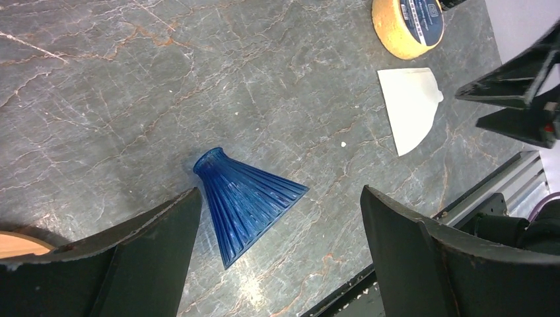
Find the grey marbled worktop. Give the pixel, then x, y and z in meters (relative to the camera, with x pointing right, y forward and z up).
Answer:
(132,79), at (-0.128, 0.238, 0.067)

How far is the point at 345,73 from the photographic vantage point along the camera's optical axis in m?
0.36

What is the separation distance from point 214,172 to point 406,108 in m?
0.29

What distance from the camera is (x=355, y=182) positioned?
1.142 feet

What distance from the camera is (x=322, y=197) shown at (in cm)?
32.2

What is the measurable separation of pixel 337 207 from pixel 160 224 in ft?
0.84

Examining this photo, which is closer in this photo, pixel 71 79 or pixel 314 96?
pixel 71 79

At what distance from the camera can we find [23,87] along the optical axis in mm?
202

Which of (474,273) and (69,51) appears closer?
(474,273)

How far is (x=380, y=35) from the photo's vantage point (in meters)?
0.39

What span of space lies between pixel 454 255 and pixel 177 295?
10.1 centimetres

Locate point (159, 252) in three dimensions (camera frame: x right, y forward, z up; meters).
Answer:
(-0.043, 0.097, -0.032)

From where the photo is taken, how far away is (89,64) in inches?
8.79

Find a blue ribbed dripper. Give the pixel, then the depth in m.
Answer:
(247, 198), 0.213 m

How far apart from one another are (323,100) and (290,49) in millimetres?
67

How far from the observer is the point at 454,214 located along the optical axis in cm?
43.7

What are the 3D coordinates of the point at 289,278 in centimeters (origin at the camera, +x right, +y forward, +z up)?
(0.5, 29.2, -12.3)

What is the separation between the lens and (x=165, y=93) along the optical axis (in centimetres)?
25.0

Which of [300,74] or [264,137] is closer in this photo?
[264,137]
